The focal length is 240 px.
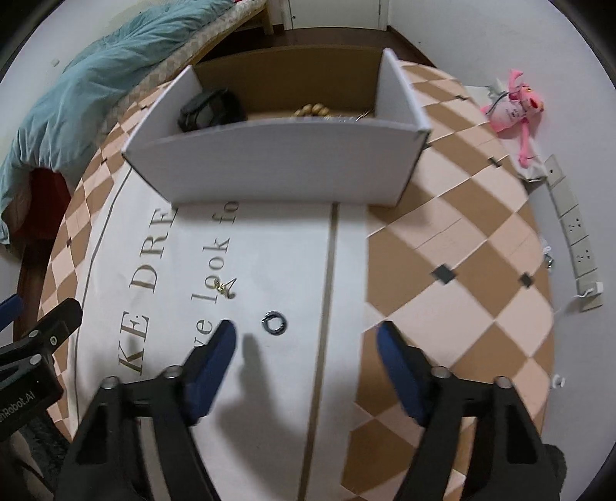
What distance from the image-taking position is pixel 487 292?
127mm

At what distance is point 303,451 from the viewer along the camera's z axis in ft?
0.349

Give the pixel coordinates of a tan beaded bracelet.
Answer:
[312,111]

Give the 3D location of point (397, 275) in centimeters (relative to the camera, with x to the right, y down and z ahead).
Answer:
(5.6, 0.8, 13.7)

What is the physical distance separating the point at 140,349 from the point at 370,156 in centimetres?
19.4

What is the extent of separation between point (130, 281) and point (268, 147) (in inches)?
5.82

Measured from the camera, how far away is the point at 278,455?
0.106 meters

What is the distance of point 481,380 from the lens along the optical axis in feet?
0.355

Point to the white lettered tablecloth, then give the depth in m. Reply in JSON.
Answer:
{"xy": [277, 247], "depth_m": 0.150}

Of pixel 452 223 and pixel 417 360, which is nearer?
pixel 417 360

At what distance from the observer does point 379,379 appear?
0.118 m

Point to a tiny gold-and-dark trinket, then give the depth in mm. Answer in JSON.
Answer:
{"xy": [224, 287], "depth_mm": 144}

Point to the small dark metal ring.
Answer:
[273,323]

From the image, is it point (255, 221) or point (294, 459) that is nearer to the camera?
point (294, 459)

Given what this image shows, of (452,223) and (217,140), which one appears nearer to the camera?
(217,140)

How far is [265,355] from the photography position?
128 mm

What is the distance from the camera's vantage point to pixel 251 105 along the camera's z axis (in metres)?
0.192

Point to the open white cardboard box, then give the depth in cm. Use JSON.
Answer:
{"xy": [277, 162], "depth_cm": 12.2}

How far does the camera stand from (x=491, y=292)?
12.6cm

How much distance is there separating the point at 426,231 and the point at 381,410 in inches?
4.60

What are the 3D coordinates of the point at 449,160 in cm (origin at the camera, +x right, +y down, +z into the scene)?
(12.5, -8.8, 16.6)
